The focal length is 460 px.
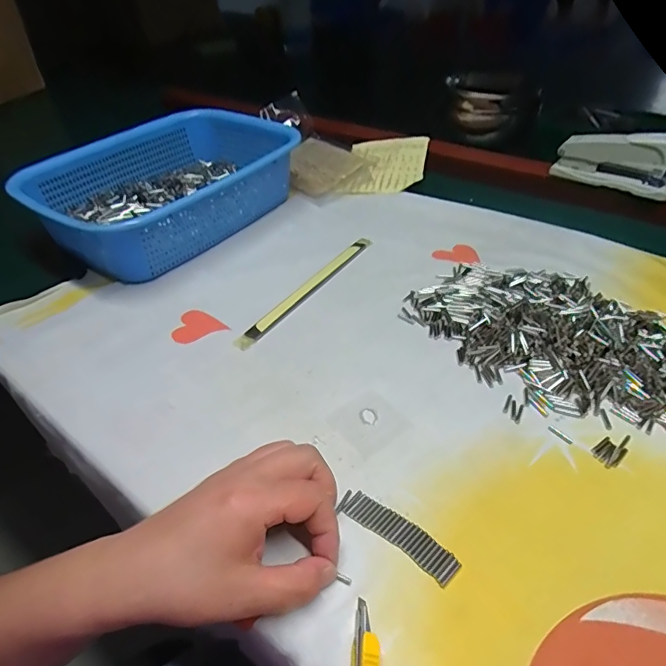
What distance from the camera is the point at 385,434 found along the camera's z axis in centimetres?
31.5

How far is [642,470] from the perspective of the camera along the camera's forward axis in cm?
28.6

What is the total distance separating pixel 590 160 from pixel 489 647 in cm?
49.8

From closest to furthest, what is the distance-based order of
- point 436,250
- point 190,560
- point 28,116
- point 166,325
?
point 190,560 → point 166,325 → point 436,250 → point 28,116

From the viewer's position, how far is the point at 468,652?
0.692 feet

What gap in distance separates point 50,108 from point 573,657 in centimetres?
130.9

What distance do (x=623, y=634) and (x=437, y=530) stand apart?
0.099 metres

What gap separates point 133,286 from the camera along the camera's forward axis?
1.532 ft

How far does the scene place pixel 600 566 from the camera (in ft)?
0.793

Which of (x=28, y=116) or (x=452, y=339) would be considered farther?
(x=28, y=116)

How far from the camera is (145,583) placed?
0.656ft

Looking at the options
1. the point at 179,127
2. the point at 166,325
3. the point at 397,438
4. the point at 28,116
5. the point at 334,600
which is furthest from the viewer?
the point at 28,116

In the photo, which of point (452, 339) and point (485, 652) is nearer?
point (485, 652)

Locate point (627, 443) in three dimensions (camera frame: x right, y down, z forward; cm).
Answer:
(19.3, 7.4, 29.9)

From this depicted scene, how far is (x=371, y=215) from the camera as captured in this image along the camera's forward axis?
0.537 m

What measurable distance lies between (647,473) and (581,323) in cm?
12.8

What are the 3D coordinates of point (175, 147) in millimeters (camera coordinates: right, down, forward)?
(-207, -240, 623)

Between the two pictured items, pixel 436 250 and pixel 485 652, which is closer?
pixel 485 652

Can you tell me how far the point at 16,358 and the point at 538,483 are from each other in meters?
0.423

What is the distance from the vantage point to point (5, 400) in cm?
160.3

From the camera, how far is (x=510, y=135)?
639mm

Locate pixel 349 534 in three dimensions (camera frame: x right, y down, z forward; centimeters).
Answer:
(1.0, 11.8, 25.7)

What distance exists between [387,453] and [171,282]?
29.3cm
